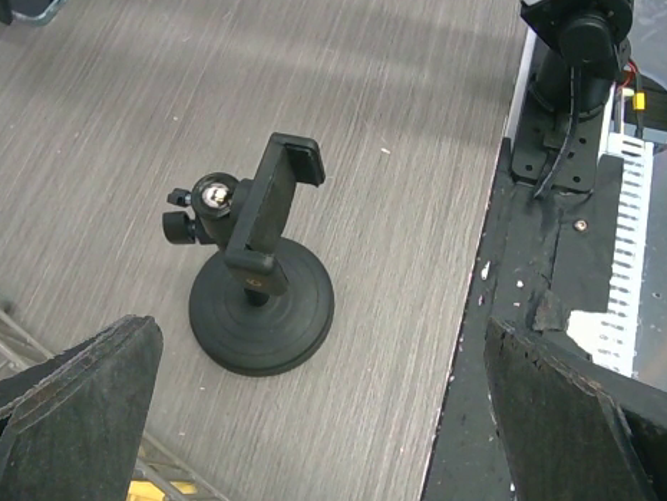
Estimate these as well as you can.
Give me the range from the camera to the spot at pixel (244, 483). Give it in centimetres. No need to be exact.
39 cm.

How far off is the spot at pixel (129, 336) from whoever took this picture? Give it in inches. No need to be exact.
5 in.

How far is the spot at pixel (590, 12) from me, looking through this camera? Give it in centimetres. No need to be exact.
39 cm.

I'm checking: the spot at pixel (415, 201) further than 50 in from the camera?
No.

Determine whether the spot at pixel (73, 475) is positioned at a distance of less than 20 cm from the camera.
Yes.

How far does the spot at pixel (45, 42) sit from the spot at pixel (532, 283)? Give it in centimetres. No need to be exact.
52 cm.

